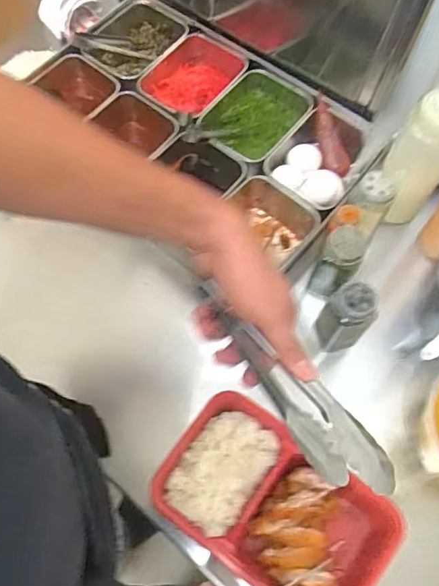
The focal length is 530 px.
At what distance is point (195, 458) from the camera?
52.1 cm

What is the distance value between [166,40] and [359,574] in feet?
2.221

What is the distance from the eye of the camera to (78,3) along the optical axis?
2.496 feet

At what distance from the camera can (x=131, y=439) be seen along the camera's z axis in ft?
2.777

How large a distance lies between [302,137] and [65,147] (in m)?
0.411

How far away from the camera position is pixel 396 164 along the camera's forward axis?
584mm

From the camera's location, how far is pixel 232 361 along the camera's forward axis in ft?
1.483

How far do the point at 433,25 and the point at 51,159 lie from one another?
48.7 cm

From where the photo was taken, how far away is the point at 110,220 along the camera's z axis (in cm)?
38.1

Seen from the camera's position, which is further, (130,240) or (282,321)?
(130,240)

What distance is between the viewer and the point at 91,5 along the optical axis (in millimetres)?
762

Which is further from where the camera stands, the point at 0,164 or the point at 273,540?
the point at 273,540

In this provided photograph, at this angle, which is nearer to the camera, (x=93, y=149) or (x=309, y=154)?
(x=93, y=149)

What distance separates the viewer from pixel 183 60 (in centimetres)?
72.8

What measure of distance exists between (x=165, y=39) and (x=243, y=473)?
0.571 m

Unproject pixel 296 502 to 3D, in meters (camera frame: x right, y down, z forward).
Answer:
(0.072, 0.199, 0.500)

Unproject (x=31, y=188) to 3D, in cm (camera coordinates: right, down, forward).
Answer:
(-13.1, -7.3, 36.1)

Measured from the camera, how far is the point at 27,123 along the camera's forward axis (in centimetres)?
33.0

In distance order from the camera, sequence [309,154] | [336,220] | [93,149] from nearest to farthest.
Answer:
[93,149], [336,220], [309,154]

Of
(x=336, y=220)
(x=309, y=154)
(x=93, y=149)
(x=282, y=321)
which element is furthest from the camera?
(x=309, y=154)

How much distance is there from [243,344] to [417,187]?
308 millimetres

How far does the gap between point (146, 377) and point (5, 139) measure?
0.532m

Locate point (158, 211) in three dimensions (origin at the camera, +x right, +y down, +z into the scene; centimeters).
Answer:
(-4.3, -5.8, 37.3)
